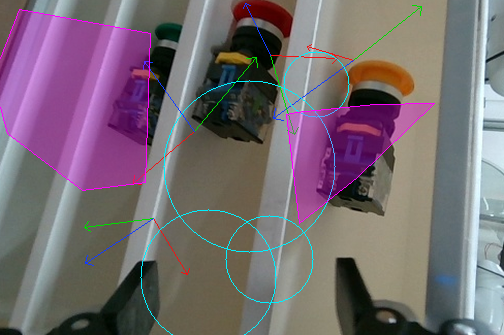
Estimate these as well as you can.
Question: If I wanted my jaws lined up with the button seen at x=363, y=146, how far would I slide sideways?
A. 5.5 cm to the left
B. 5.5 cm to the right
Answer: B

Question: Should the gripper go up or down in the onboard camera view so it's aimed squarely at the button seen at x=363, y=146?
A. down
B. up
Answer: B

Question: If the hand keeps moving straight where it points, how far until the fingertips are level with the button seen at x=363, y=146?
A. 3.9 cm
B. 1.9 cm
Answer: A

